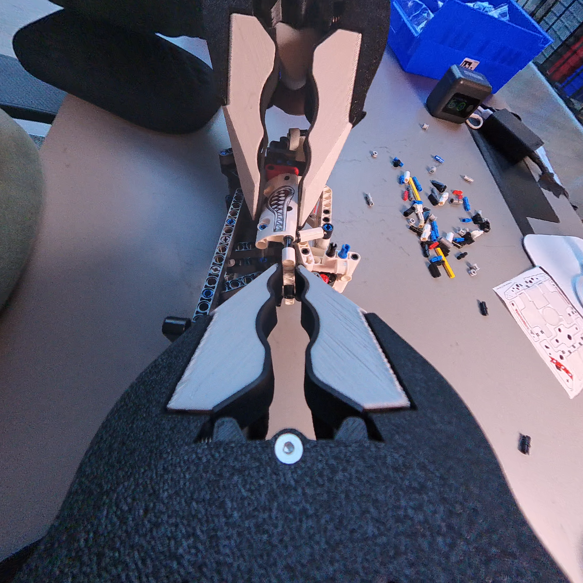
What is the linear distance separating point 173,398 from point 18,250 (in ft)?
0.658

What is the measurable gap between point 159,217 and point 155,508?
0.719 ft

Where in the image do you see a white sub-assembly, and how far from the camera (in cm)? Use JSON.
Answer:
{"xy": [334, 263], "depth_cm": 15.6}

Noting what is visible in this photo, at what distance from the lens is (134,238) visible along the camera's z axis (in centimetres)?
20.0

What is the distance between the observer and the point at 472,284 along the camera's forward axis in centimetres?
29.0

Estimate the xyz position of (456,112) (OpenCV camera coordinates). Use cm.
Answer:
(28.9, -31.3, 42.8)

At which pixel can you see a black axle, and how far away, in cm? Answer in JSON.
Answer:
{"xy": [288, 242], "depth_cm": 13.9}

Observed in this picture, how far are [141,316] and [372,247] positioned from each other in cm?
22.9

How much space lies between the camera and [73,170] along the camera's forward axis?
208mm

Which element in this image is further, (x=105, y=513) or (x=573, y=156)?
(x=573, y=156)

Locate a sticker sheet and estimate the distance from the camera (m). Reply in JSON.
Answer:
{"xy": [549, 328], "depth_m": 0.291}

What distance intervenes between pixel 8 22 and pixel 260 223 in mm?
597

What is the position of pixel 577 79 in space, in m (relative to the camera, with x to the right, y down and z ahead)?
(3.727, -2.763, 3.182)

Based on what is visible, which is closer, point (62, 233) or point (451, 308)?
point (62, 233)

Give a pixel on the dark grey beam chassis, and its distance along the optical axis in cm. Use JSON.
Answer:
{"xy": [220, 249], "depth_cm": 15.3}

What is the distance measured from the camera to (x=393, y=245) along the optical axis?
28.1 centimetres

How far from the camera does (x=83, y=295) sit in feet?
0.570

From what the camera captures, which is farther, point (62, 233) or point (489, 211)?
point (489, 211)

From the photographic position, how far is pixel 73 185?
0.666 ft

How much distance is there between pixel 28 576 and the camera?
0.129 feet

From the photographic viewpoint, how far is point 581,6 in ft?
10.486
